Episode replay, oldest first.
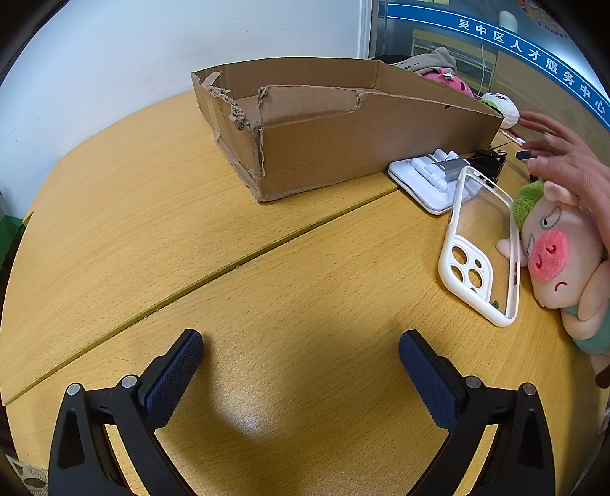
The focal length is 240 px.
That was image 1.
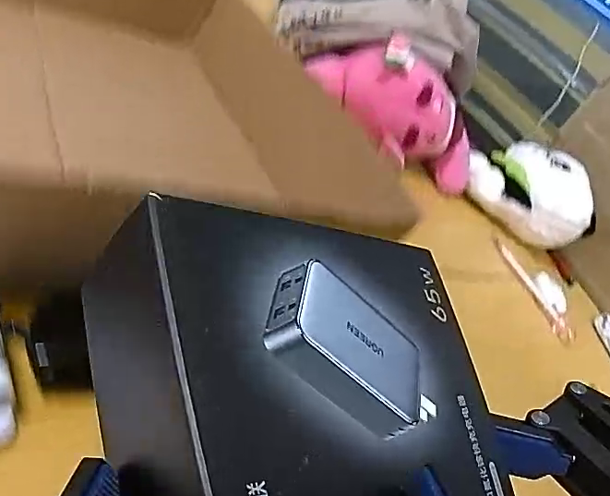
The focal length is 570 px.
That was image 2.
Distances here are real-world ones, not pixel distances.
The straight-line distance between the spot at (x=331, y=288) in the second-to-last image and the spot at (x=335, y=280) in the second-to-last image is 7 millimeters.
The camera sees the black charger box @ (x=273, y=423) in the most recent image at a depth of 108 millimeters.
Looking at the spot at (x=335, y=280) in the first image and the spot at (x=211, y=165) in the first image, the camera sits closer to the spot at (x=335, y=280) in the first image.
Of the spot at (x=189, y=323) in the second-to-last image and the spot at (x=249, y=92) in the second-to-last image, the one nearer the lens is the spot at (x=189, y=323) in the second-to-last image.
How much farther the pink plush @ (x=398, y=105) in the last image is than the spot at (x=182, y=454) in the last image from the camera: 498 millimeters.
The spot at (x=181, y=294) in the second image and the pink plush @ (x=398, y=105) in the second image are 526 millimeters apart.
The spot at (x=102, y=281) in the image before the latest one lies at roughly 138 millimeters from the camera.
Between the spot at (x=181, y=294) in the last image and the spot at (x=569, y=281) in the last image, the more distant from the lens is the spot at (x=569, y=281) in the last image.
